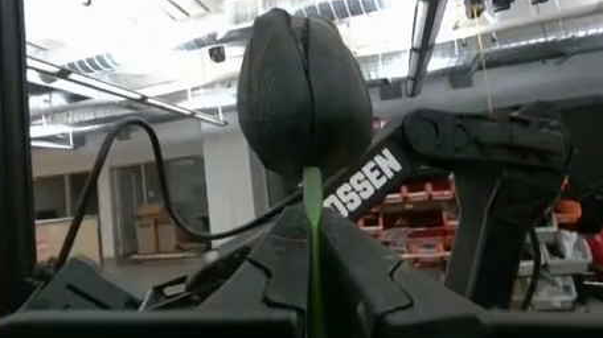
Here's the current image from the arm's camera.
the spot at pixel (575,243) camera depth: 5.7 feet.
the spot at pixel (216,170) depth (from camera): 15.8 feet.
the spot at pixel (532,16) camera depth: 12.8 feet.
